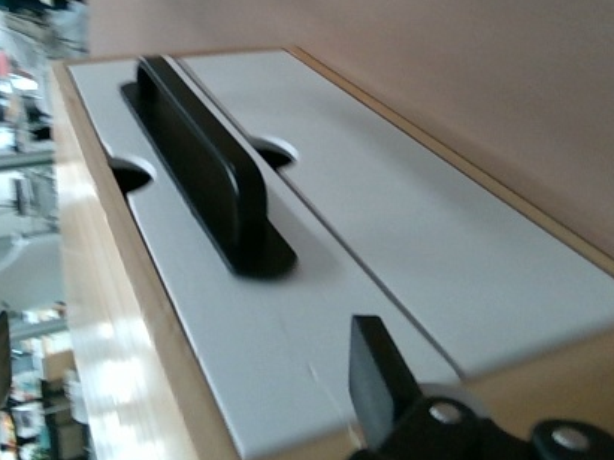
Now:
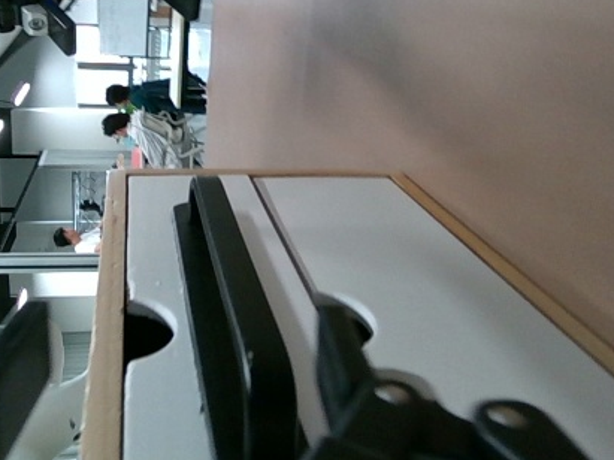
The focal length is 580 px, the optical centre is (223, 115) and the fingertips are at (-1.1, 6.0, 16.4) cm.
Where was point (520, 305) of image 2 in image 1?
[390, 129]
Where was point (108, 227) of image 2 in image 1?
[67, 107]
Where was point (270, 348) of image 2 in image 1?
[245, 163]
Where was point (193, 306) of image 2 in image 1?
[164, 154]
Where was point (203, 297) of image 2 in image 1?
[168, 148]
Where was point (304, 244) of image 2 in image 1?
[230, 104]
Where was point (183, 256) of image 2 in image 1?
[142, 120]
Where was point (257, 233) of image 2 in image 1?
[198, 98]
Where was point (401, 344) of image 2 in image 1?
[314, 162]
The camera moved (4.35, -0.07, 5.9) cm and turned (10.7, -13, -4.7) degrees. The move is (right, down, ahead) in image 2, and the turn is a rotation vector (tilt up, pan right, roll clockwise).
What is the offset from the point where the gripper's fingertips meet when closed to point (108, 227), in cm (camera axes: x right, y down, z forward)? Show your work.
In image 1: (67, 107)
Lens distortion: small
Without the rotation = (67, 107) rotated by (-10.7, 13, 4.7) degrees = (198, 208)
Shift in x = 198 - 108 = 90 px
Pixels from centre = 198 - 223 = -25 px
Depth = (focal length × move right - pixels from centre × move ahead) / shift = (580 × 4.35 - (-25) × 5.9) / 90 = (2523 - (-147.5)) / 90 = 2670.5 / 90 = 29.7 cm
Right of the camera = (x - centre x) × depth / focal length = (108 - 223) × 29.7 / 580 = -5.9 cm
Down from the camera = (y - centre y) × depth / focal length = (227 - 115) × 29.7 / 580 = 5.7 cm
From the fingertips = (right, down, depth) - fingertips = (-5.9, 5.7, 29.7) - (-1.1, 6.0, 16.4) = (-4.8, -0.3, 13.3) cm
Between the fingers? no
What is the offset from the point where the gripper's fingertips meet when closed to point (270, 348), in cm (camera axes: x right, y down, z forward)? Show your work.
In image 1: (245, 163)
Lens distortion: small
Without the rotation = (245, 163) rotated by (-10.7, 13, 4.7) degrees = (375, 287)
Shift in x = 375 - 270 = 105 px
Pixels from centre = 375 - 223 = 152 px
Depth = (focal length × move right - pixels from centre × move ahead) / shift = (580 × 4.35 - 152 × 5.9) / 105 = (2523 - 896.8) / 105 = 1626.2 / 105 = 15.5 cm
Right of the camera = (x - centre x) × depth / focal length = (270 - 223) × 15.5 / 580 = 1.3 cm
Down from the camera = (y - centre y) × depth / focal length = (348 - 115) × 15.5 / 580 = 6.2 cm
From the fingertips = (right, down, depth) - fingertips = (1.3, 6.2, 15.5) - (-1.1, 6.0, 16.4) = (2.4, 0.2, -0.9) cm
Between the fingers? maybe
